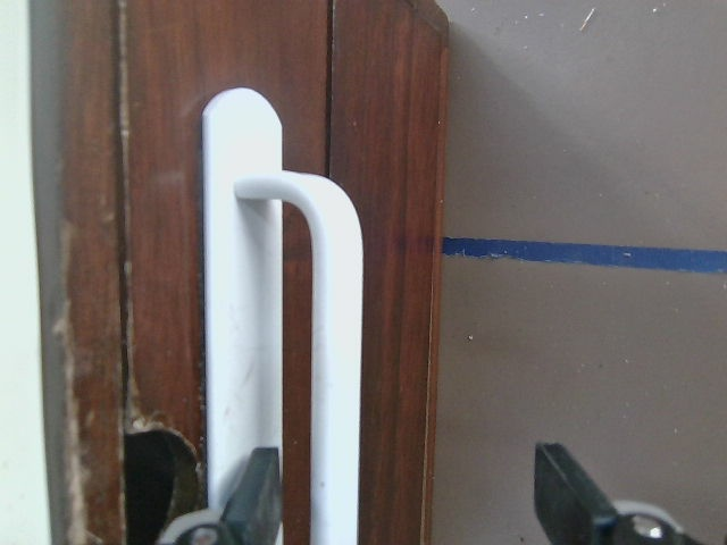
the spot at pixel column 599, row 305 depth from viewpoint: 24.8 cm
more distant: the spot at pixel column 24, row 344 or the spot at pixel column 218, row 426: The spot at pixel column 218, row 426
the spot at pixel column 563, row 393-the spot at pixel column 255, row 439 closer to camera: The spot at pixel column 255, row 439
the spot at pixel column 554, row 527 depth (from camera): 13.5 cm
